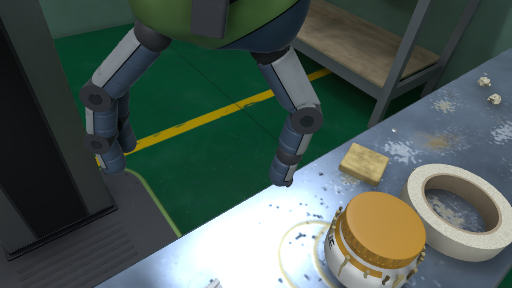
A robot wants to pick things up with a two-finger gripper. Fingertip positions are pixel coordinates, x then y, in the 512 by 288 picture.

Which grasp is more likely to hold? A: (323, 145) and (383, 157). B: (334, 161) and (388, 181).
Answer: B

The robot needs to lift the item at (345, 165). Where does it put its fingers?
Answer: [[337, 153], [391, 178]]

